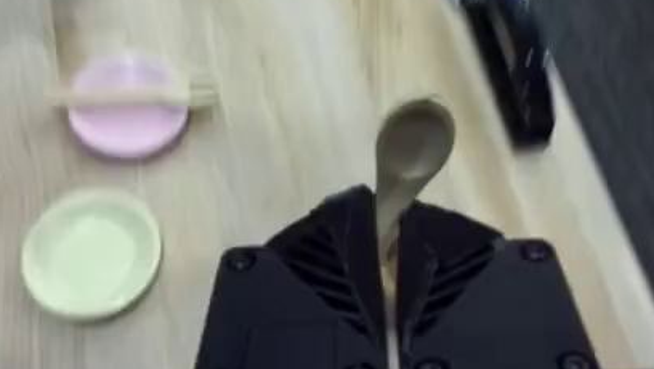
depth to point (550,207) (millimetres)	465
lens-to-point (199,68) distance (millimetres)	457
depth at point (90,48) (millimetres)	448
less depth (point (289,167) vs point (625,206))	point (289,167)
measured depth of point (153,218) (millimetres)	400
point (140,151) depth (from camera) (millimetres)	415
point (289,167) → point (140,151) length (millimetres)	103
